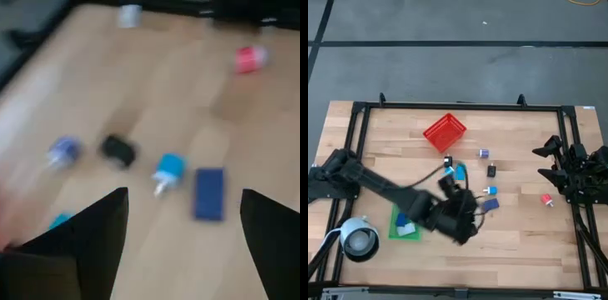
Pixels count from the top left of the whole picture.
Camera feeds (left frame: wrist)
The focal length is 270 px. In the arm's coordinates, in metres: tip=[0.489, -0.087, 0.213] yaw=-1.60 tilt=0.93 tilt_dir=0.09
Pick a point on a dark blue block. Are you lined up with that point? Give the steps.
Dark blue block: pixel (209, 193)
Going straight down, the gripper lands at: (200, 278)
Gap right in the picture ≈ 0.018 m
Gap up in the picture ≈ 0.088 m
Picture right, in the arm's axes = (cos(yaw), sin(yaw)) = (cos(-1.60), sin(-1.60)) = (-0.029, -1.000)
Picture up, in the arm's axes = (-sin(yaw), cos(yaw)) = (1.000, -0.029)
Move = gap right × picture right + gap up × picture up = 0.018 × (-0.029, -1.000) + 0.088 × (1.000, -0.029) = (0.087, -0.021) m
New position = tip + move = (0.489, -0.087) + (0.087, -0.021) = (0.576, -0.108) m
Length of the move = √(0.087² + (-0.021)²) = 0.089 m
Lined up (within 0.02 m)? 0.089 ≥ 0.02, so no
